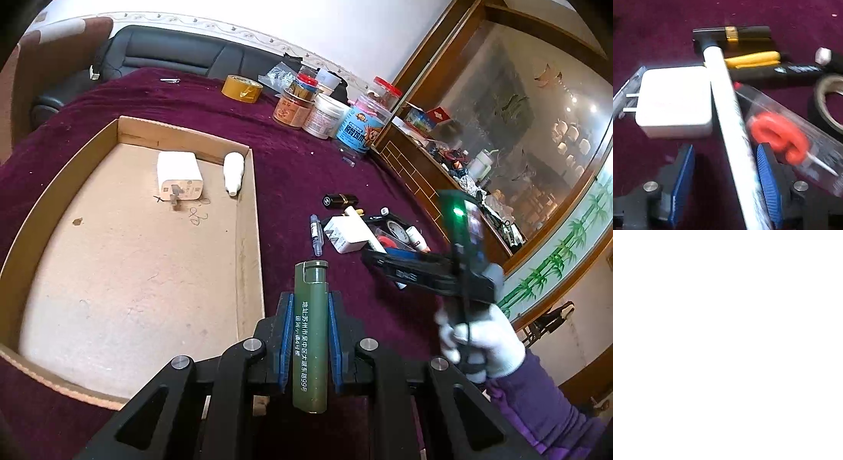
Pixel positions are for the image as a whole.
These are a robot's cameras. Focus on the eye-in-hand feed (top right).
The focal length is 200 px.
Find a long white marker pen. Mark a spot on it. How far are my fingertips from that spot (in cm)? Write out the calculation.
Where the fingertips would meet: pixel (725, 152), depth ≈ 12.9 cm
Long white marker pen: pixel (735, 130), depth ≈ 11.6 cm
Ahead = object depth − fingertip depth = 11.6 − 12.9 = -1.3 cm
Right of the fingertips ≈ 0.5 cm
Down from the fingertips ≈ -1.7 cm
Distance = √(ahead² + right² + down²) = √((-1.3)² + 0.5² + (-1.7)²) = 2.2 cm
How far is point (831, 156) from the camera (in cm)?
10.9
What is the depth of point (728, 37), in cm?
17.2
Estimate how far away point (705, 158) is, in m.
0.13
